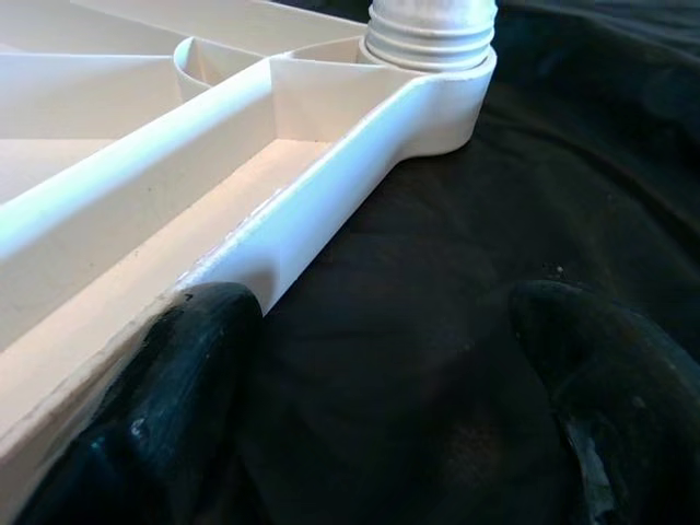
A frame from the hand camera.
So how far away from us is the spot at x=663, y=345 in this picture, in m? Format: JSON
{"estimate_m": 0.065}
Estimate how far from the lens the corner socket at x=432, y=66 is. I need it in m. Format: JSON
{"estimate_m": 0.158}
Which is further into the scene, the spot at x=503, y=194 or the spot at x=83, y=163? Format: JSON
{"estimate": "spot at x=503, y=194"}
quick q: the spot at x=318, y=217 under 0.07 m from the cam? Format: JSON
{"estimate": false}
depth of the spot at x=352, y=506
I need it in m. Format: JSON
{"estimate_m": 0.084}
